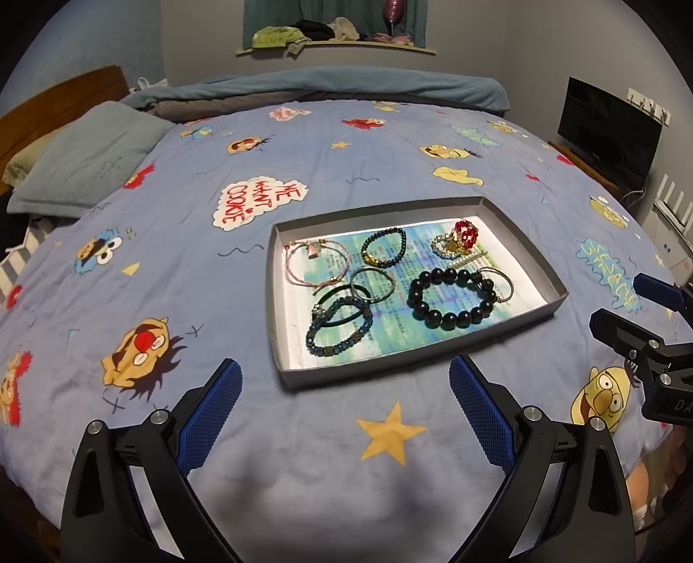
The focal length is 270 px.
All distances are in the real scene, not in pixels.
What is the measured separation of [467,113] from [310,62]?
1.50 metres

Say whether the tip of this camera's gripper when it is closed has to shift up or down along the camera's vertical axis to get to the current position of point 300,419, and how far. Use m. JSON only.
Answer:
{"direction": "down", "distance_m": 0.068}

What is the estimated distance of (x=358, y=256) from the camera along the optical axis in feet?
1.00

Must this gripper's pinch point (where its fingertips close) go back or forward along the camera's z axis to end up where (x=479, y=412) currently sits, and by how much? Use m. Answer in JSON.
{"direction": "back", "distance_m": 0.054}

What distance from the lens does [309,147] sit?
21.49 inches

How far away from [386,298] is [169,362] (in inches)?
8.84

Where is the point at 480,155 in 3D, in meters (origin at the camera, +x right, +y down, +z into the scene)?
(0.326, -0.318, 0.535)

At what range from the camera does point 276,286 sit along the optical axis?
26.3cm

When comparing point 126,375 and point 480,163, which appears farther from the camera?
point 480,163

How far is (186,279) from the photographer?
0.930 ft

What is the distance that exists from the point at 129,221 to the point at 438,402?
0.55 metres

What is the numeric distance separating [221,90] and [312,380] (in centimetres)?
119.6

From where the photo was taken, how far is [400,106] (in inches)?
33.89

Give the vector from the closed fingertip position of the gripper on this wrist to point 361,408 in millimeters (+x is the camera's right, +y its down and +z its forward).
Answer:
(12, 60, 61)

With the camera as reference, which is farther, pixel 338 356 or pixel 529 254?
pixel 529 254

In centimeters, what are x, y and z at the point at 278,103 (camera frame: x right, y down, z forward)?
(-28.0, -74.9, 88.3)

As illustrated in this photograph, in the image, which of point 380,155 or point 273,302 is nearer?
point 273,302

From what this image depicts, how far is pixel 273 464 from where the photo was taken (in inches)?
6.33

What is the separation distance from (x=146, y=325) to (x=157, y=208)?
0.899 ft

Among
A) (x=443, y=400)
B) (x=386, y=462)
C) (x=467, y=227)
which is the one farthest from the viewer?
(x=467, y=227)

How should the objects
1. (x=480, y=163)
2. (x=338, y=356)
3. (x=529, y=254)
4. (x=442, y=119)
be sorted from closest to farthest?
1. (x=338, y=356)
2. (x=529, y=254)
3. (x=480, y=163)
4. (x=442, y=119)

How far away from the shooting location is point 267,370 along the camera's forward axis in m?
0.21

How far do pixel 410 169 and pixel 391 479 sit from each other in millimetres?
478

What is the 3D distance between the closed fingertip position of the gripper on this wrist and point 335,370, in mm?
63

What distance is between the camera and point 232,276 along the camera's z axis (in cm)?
28.6

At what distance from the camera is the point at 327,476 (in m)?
0.16

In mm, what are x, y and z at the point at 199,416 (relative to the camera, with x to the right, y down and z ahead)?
(-48, 42, 70)
